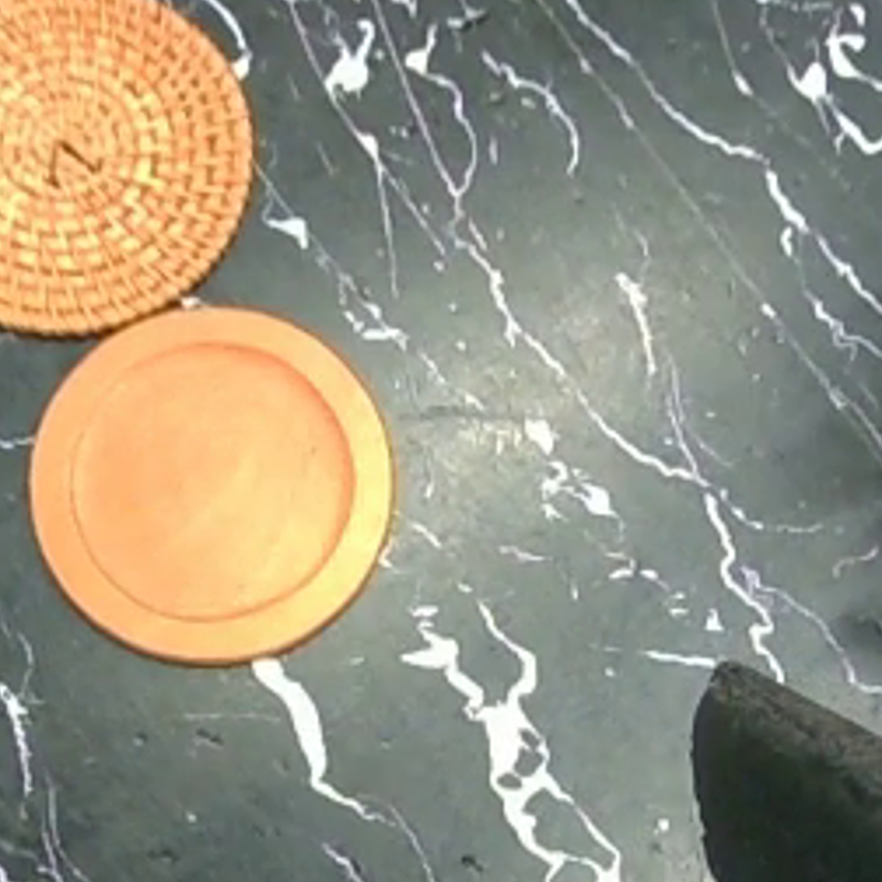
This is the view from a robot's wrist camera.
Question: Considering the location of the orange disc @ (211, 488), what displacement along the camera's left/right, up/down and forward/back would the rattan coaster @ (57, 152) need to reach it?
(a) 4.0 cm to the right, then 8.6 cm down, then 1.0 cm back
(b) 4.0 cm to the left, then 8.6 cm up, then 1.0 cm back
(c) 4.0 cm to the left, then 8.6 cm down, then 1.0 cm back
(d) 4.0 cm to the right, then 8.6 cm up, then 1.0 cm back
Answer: a

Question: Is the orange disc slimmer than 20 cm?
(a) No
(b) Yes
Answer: b

